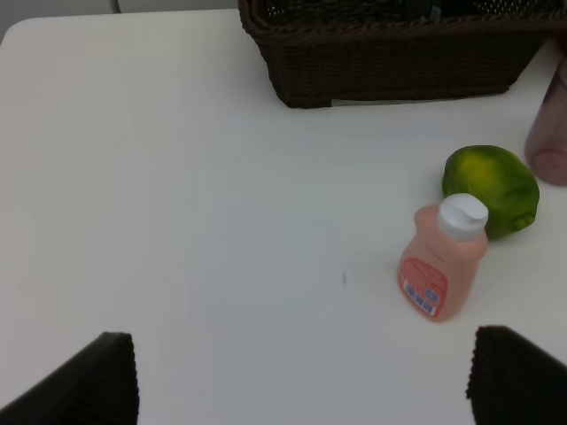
(1) Taking depth into account, what's the distance between the spot at (143, 321) and the spot at (106, 27)? Reply in plain English.
Solution: As the crow flies, the spot at (143, 321) to the spot at (106, 27) is 385 mm.
(2) Which has the larger depth value, the spot at (106, 27) or the spot at (143, 321)? Reply in plain English.
Solution: Of the two, the spot at (106, 27) and the spot at (143, 321), the farther is the spot at (106, 27).
(3) Can you tell how far the spot at (501, 44) is from the camera? Reply in plain English.
Solution: The distance between the lens and the spot at (501, 44) is 465 mm.
(4) Hey, which is nearer the camera, the spot at (553, 14) or the spot at (345, 149)? Reply in plain English.
Solution: From the camera's viewpoint, the closer of the spot at (553, 14) and the spot at (345, 149) is the spot at (553, 14).
